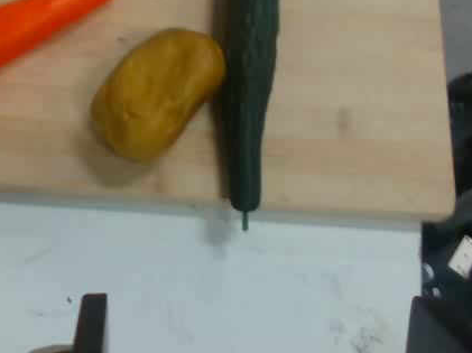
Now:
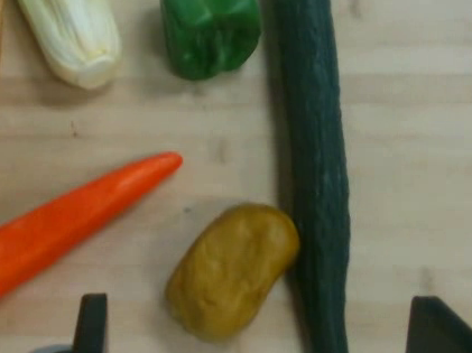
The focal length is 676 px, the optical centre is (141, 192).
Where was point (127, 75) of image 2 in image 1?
out of view
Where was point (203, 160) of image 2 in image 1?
out of view
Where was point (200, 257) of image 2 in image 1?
[127, 72]
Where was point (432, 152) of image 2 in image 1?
[363, 1]
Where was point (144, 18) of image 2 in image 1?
out of view
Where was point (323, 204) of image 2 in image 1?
[252, 34]
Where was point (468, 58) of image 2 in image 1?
out of view
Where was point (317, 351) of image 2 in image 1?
[232, 173]
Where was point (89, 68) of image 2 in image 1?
out of view
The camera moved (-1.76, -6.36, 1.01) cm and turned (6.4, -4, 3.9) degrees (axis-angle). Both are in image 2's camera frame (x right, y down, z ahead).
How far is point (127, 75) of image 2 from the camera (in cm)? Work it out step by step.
Match in image 1: out of view, so can't triangulate
Depth by eye ≈ 49.8 cm
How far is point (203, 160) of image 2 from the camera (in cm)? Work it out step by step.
Match in image 1: out of view, so can't triangulate
Depth by eye ≈ 46.8 cm
